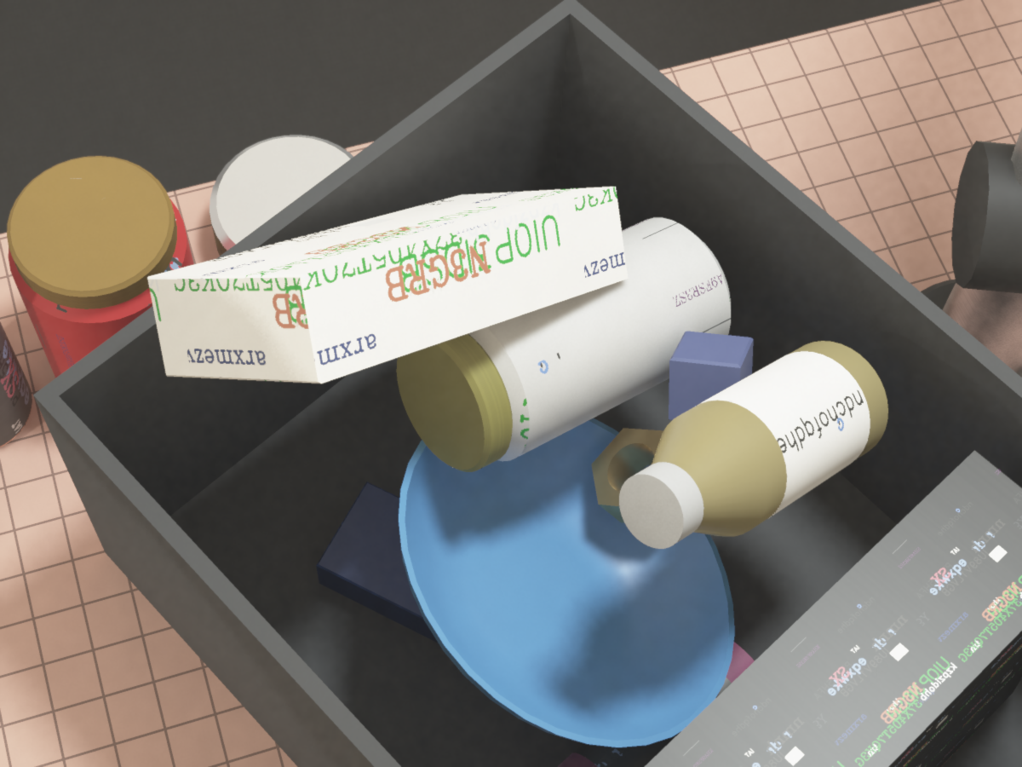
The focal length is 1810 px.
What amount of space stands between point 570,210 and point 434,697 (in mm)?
248

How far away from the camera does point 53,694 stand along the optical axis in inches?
33.22

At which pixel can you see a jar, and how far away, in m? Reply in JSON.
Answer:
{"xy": [91, 251], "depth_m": 0.814}

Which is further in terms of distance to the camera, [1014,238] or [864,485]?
[864,485]

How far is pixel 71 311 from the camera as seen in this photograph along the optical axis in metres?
0.82

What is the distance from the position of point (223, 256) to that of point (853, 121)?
407 mm

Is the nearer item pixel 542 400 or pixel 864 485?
pixel 542 400

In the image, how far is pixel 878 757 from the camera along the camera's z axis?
674mm

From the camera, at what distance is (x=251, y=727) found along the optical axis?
0.84 m

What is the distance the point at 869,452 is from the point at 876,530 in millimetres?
46

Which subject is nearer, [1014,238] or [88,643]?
[1014,238]

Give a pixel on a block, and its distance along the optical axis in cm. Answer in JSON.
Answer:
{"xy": [706, 368], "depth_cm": 75.9}

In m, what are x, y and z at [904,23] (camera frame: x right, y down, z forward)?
(0.225, -0.206, 1.037)

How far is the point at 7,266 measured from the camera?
0.95 m

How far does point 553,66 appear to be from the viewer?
845 millimetres

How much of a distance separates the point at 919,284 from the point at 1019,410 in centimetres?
22.3

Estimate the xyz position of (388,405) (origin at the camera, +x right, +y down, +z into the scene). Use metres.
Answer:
(-0.062, 0.011, 0.913)

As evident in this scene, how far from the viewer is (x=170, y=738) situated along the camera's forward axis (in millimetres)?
836

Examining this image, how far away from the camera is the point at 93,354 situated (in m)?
0.73
